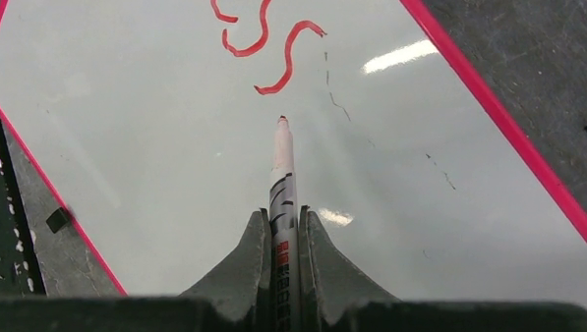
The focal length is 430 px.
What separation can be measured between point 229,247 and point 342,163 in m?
0.098

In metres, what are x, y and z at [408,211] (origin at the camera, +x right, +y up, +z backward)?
(0.053, -0.021, -0.198)

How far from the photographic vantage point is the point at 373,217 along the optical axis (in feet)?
0.678

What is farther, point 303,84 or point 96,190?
point 96,190

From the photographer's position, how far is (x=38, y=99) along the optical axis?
0.312 metres

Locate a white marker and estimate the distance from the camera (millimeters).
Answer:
(281,166), 156 millimeters

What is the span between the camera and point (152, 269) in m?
0.305

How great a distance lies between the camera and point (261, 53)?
21.1 centimetres

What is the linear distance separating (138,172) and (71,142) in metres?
0.068

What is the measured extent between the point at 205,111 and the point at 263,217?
0.123 metres

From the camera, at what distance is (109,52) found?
0.263 m

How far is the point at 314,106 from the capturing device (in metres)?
0.206

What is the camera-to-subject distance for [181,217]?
27.6 cm

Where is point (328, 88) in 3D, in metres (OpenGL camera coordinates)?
(0.016, 0.036, -0.200)

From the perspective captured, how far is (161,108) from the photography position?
25.5 cm

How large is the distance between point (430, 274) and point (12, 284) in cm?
34.3

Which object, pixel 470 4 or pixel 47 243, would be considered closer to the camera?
pixel 47 243
